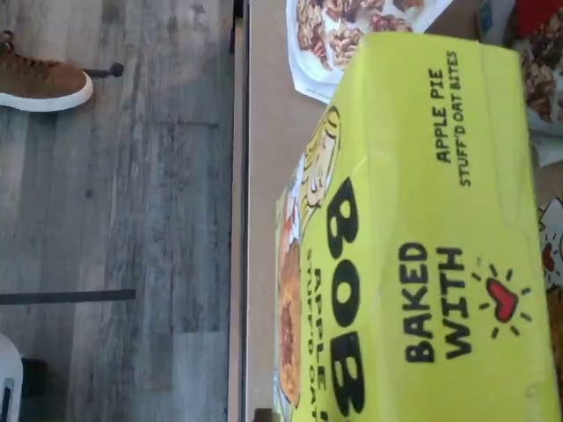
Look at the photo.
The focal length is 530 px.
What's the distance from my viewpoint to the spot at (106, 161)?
Around 1050 mm.
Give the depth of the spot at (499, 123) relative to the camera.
Around 146 mm.
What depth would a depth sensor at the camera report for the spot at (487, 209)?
Around 137 mm.
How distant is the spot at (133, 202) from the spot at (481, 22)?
Around 817 mm.
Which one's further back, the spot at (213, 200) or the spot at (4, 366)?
The spot at (213, 200).
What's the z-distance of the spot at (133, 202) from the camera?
Around 1031 mm.
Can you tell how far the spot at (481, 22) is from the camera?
Around 339 mm.
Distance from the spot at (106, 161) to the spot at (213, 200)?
Around 221 mm.
